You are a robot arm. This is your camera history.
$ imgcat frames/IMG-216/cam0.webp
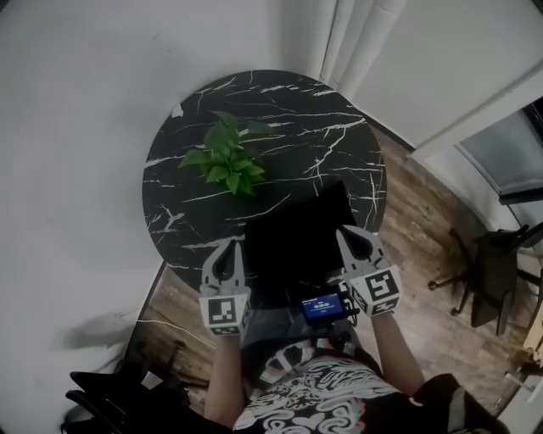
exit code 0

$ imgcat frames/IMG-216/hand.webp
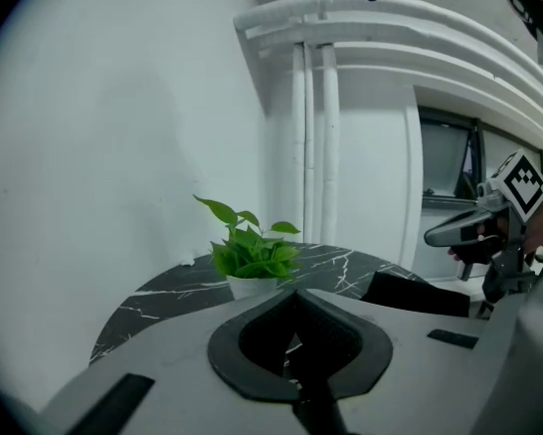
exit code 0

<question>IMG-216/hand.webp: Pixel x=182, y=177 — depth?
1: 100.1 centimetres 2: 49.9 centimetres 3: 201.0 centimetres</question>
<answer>2</answer>
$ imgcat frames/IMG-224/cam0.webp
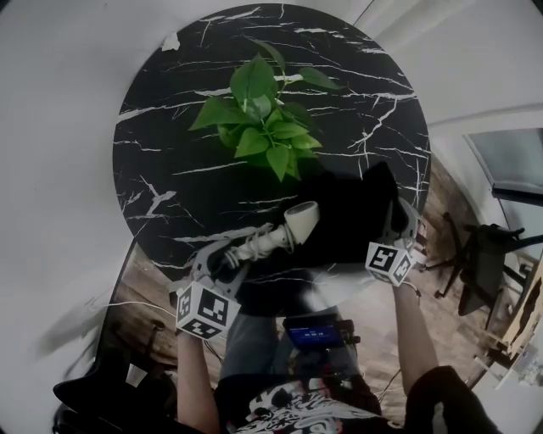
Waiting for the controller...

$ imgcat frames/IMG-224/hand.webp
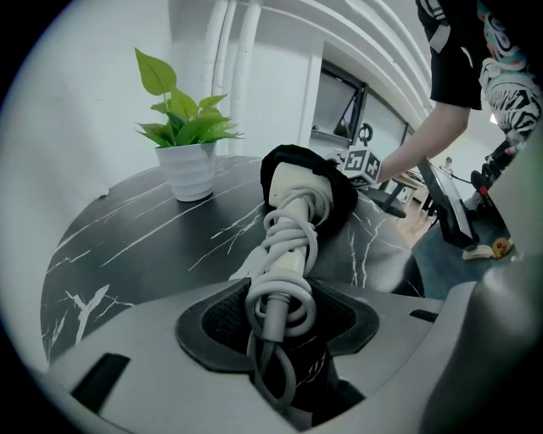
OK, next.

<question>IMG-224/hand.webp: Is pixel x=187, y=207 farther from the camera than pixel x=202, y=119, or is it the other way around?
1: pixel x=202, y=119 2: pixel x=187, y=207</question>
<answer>2</answer>
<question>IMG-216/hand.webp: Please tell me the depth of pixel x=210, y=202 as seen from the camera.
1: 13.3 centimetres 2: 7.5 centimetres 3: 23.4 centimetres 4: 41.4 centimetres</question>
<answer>3</answer>
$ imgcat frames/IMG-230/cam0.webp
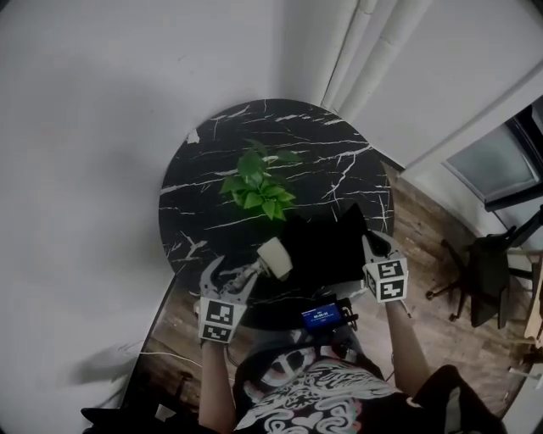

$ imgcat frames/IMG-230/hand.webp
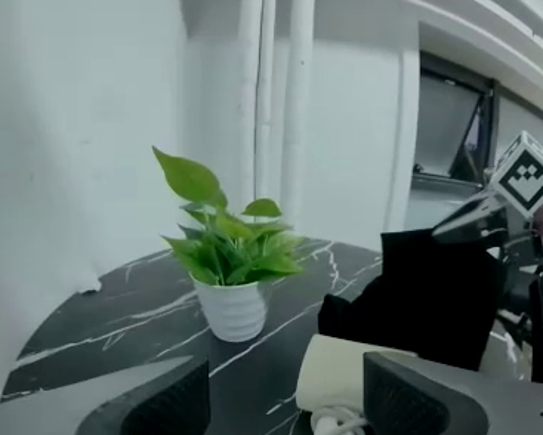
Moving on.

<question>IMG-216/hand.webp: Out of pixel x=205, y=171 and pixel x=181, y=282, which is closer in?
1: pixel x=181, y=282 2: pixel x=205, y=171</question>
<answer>1</answer>
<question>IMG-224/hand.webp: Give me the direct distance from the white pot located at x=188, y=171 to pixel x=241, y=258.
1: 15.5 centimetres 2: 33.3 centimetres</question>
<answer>1</answer>
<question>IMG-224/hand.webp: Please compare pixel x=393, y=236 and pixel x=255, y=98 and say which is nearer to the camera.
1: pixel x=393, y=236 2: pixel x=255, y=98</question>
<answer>1</answer>
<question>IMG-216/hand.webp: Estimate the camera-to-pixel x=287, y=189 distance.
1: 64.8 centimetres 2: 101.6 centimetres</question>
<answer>2</answer>
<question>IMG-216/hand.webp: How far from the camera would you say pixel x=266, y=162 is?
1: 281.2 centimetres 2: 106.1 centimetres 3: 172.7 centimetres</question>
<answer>2</answer>
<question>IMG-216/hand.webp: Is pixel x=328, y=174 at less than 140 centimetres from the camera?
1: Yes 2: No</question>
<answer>1</answer>
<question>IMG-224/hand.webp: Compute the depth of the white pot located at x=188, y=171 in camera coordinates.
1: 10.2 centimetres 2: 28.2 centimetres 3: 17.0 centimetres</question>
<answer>3</answer>
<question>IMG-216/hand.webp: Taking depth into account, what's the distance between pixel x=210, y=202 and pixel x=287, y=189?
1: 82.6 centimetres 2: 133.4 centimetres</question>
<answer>1</answer>
